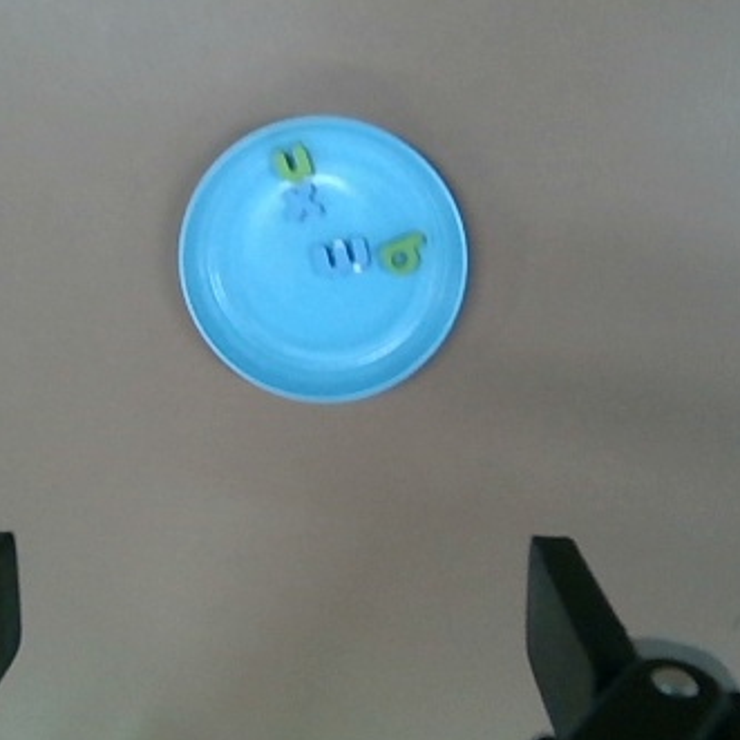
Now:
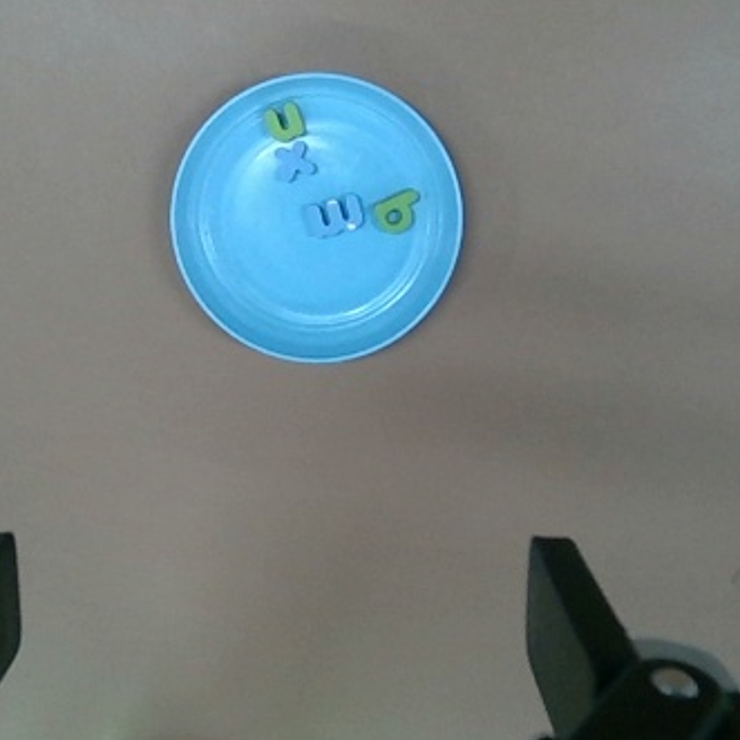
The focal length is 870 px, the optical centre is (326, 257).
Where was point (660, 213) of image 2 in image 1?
[668, 260]
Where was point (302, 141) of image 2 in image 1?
[310, 183]
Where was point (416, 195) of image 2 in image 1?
[423, 238]
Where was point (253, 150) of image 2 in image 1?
[262, 191]
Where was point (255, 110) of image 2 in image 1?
[264, 152]
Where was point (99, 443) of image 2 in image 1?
[108, 470]
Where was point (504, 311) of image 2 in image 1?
[508, 353]
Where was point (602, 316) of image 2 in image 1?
[606, 360]
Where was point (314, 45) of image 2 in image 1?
[323, 87]
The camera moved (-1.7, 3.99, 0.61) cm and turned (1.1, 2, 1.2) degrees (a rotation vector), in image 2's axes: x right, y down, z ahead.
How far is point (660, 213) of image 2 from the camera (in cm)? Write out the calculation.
Match in image 1: (668, 260)
Lens distortion: small
Corrected for the turn = (668, 260) rotated by (-1.1, -2, -1.2) degrees = (634, 270)
Parallax in y = 270 − 213 = 57 px
Pixels from centre = 270 − 257 = 13 px
Depth = (focal length × move down − pixels from centre × move ahead) / parallax = (870 × 3.99 − 13 × 0.61) / 57 = (3471.3 − 7.93) / 57 = 3463.37 / 57 = 60.8 cm
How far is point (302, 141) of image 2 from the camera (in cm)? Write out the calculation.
Match in image 1: (310, 183)
Lens distortion: small
Corrected for the turn = (310, 183) rotated by (-1.1, -2, -1.2) degrees = (278, 200)
Parallax in y = 200 − 141 = 59 px
Pixels from centre = 200 − 257 = -57 px
Depth = (focal length × move down − pixels from centre × move ahead) / parallax = (870 × 3.99 − (-57) × 0.61) / 59 = (3471.3 − (-34.77)) / 59 = 3506.07 / 59 = 59.4 cm
